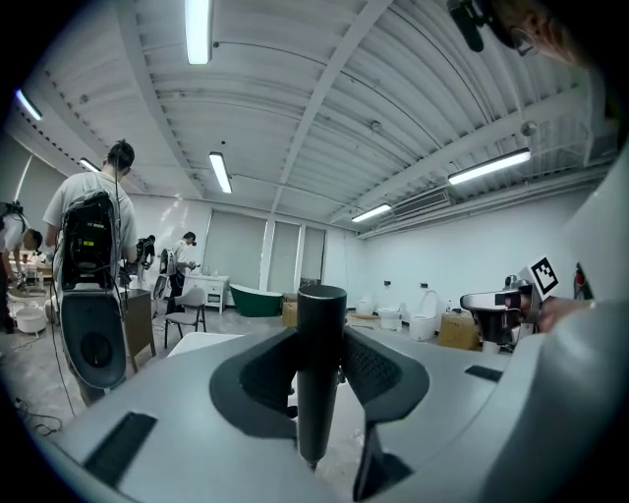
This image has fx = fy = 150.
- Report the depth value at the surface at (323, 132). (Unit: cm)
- around 158.0 centimeters
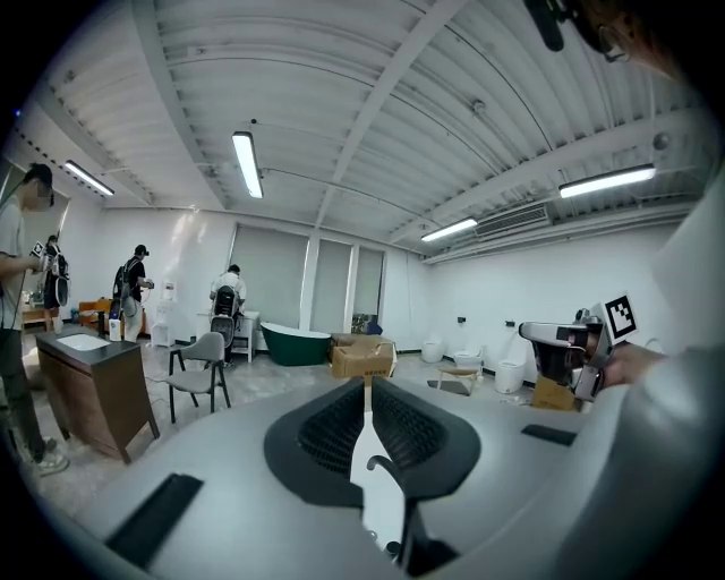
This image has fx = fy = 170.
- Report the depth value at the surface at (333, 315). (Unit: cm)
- around 372.4 centimeters
